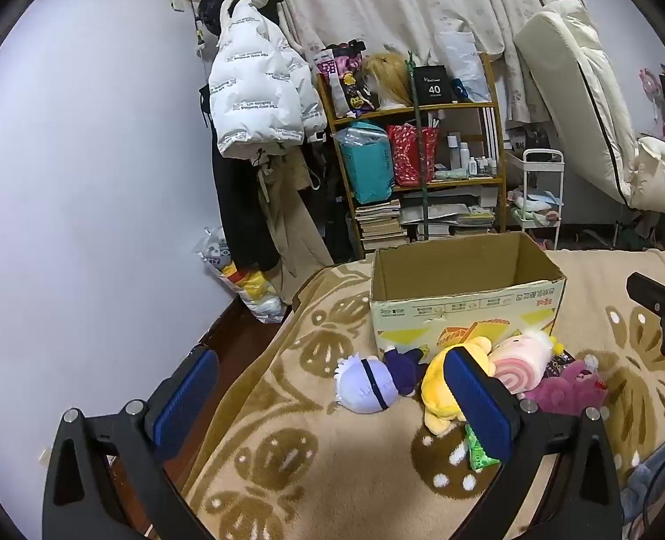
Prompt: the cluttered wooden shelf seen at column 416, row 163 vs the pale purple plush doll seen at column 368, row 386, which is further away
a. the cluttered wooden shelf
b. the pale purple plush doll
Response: a

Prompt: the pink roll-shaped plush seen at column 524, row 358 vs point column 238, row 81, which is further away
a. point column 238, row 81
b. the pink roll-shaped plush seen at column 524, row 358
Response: a

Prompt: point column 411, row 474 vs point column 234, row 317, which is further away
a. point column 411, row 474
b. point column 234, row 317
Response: b

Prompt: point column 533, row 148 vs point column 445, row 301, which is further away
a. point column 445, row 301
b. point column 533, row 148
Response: b

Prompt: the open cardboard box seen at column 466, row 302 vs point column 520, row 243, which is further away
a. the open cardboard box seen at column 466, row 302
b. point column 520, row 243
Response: b

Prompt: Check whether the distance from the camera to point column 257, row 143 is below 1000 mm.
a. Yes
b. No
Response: a

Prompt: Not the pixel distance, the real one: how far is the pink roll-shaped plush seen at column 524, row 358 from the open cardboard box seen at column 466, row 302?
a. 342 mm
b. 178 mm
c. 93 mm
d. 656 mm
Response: c

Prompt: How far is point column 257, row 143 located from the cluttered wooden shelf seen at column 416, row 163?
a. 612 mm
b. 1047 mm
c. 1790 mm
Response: a

